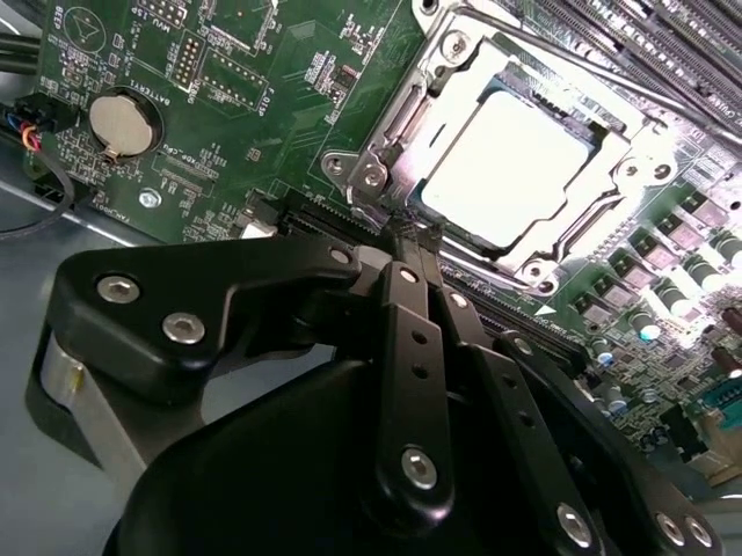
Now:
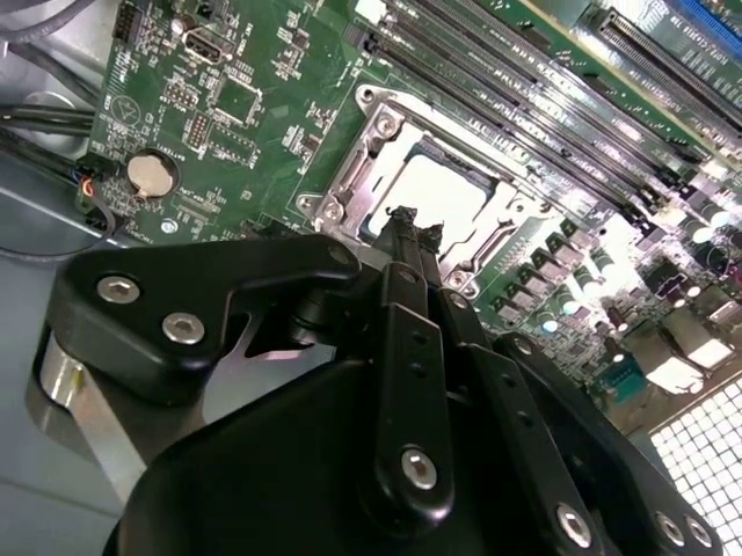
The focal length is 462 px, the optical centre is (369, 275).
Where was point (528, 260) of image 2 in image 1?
[625, 244]
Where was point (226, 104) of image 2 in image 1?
[227, 20]
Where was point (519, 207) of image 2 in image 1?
[631, 170]
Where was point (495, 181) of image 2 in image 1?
[602, 131]
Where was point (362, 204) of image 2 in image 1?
[414, 164]
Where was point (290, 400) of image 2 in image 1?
on the gripper
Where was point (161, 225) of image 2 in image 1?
[139, 196]
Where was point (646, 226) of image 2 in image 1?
out of view
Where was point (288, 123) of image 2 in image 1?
[313, 48]
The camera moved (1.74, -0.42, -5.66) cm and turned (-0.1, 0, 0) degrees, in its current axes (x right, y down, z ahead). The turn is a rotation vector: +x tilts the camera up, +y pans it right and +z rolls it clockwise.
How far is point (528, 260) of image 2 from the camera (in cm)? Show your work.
Same point in image 1: (625, 244)
Lens distortion: small
With the camera's turn undone = (625, 244) rotated by (0.1, 0, 0) degrees = (625, 243)
Disparity in x = 625 - 528 = 97 px
Pixels from centre = 625 - 369 = 256 px
Depth = (focal length × move right - pixels from centre × move ahead) / disparity = (462 × 1.74 - 256 × (-5.66)) / 97 = (803.88 - (-1448.96)) / 97 = 2252.84 / 97 = 23.2 cm
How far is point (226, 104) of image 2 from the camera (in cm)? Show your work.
Same point in image 1: (227, 20)
Lens distortion: small
With the camera's turn undone = (227, 20) rotated by (0.1, 0, 0) degrees = (227, 19)
Disparity in y = 19 - 104 = -85 px
Pixels from centre = 19 - 275 = -256 px
Depth = (focal length × move down - pixels from centre × move ahead) / disparity = (462 × (-0.42) - (-256) × (-5.66)) / (-85) = (-194.04 - 1448.96) / (-85) = -1643 / (-85) = 19.3 cm
